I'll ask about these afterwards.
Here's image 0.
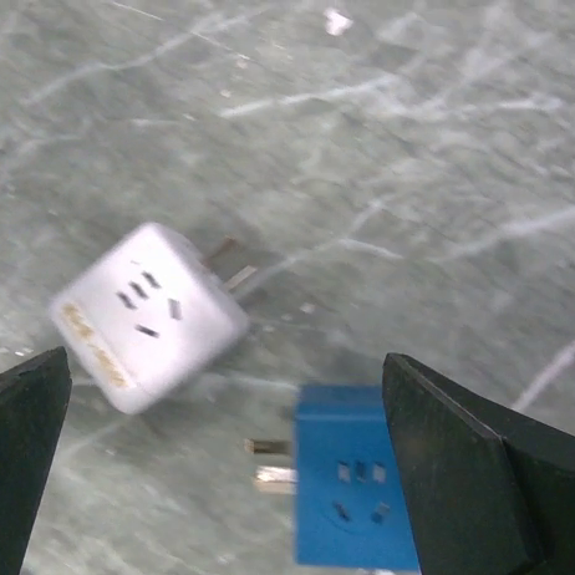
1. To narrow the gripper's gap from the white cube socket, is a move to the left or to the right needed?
Left.
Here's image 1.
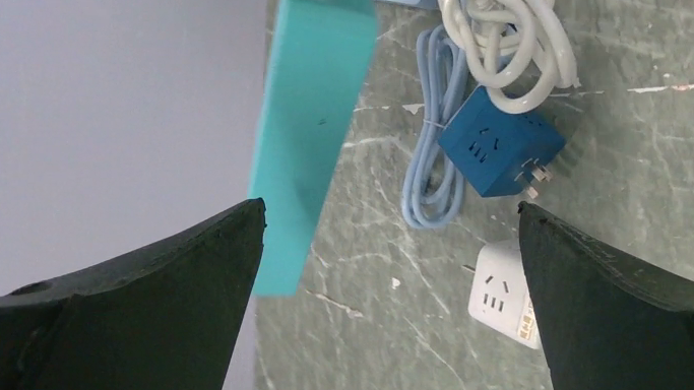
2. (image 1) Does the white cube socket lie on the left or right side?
Right.
